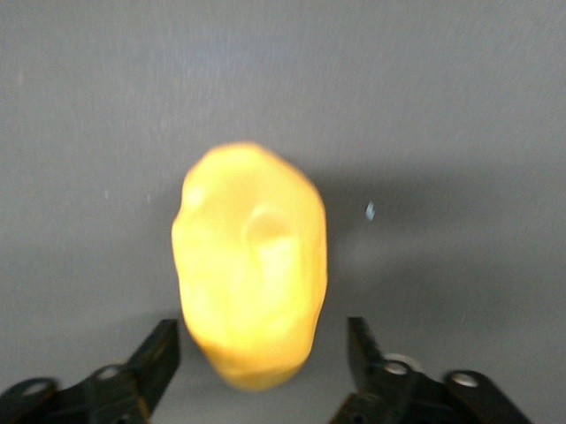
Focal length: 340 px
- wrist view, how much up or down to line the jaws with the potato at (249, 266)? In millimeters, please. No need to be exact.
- Up by 49 millimetres.
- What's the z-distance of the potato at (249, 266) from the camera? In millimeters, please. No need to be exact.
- ~116 millimetres.
